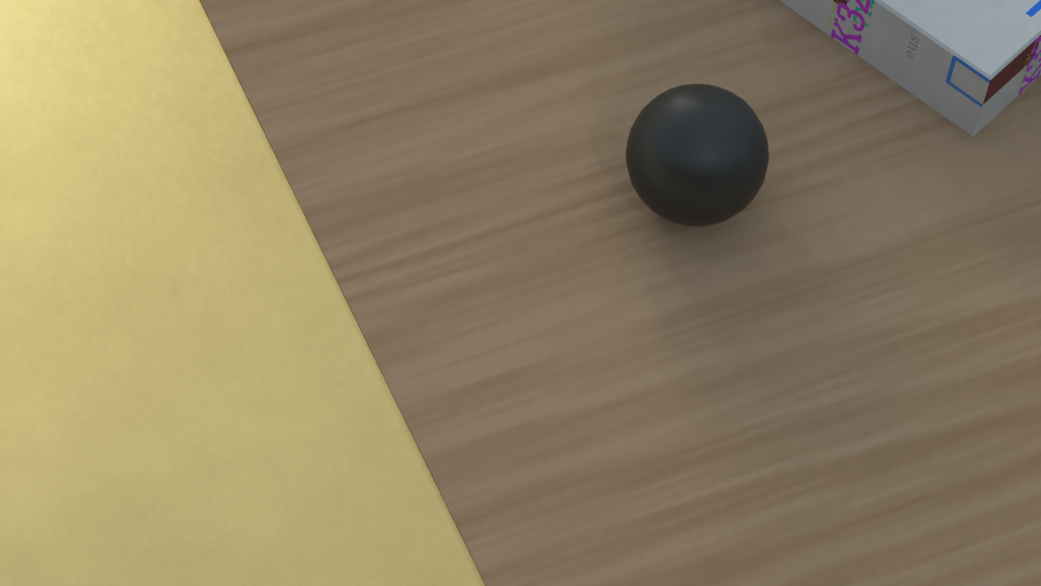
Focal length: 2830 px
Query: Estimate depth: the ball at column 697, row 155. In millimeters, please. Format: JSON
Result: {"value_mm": 769}
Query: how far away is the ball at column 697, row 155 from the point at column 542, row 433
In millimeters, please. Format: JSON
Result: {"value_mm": 87}
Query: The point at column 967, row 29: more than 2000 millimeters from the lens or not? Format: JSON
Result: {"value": false}
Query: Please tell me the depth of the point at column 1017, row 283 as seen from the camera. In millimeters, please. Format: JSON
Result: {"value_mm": 794}
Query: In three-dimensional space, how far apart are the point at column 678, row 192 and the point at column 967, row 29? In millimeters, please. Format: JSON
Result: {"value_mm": 105}
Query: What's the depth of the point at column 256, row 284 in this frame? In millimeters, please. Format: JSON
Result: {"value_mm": 780}
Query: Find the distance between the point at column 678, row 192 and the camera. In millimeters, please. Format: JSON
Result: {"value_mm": 773}
